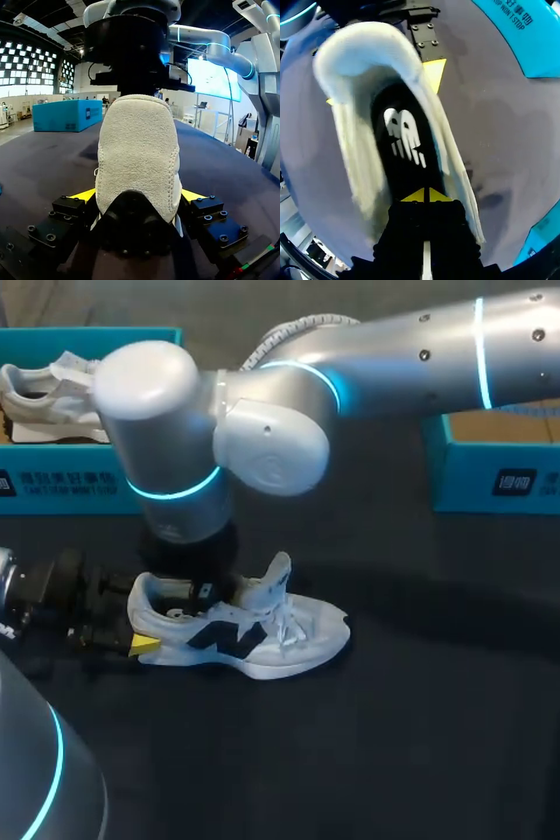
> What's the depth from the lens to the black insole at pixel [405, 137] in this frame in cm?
11.0
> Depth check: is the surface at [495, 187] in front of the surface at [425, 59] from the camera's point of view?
nope
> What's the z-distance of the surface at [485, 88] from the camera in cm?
14.7
